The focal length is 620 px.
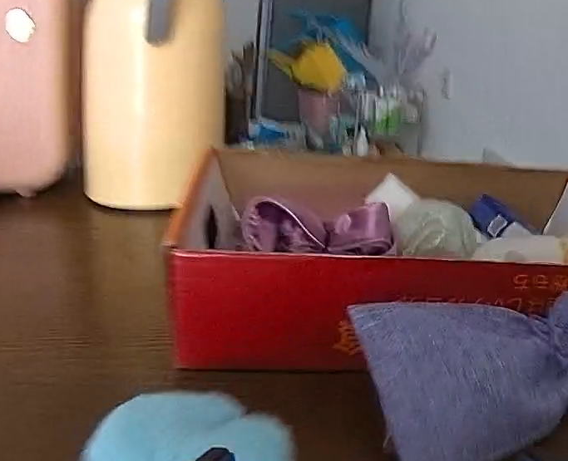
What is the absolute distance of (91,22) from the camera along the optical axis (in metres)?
0.541

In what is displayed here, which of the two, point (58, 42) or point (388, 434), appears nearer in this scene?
point (388, 434)

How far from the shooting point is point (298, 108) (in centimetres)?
318.0

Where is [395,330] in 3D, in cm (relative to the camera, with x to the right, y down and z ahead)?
(5.2, 4.7, 28.6)

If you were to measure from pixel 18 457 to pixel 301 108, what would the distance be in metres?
2.899

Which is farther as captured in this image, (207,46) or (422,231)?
(207,46)

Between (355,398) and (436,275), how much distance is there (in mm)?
77

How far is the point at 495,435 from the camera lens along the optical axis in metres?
0.257

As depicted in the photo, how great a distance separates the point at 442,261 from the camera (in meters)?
0.311

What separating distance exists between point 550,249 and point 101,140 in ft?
1.332

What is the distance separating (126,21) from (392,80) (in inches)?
84.74

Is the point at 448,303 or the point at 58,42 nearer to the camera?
the point at 448,303

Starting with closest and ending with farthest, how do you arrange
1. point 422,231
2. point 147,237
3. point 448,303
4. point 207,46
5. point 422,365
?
point 422,365, point 448,303, point 422,231, point 147,237, point 207,46

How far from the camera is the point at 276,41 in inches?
122.16

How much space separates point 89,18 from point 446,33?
1747 millimetres

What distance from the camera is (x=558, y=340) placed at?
295mm

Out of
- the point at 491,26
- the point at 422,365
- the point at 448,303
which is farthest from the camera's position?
the point at 491,26

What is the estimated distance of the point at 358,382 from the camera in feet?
1.072

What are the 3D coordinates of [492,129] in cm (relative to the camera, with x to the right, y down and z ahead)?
(58.2, -29.5, 168.2)

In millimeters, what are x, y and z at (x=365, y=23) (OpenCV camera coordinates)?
(396, -1089, 3113)

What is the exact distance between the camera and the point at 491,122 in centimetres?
168.6

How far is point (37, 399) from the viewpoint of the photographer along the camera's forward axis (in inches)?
11.92

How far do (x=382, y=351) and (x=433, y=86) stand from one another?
6.658ft
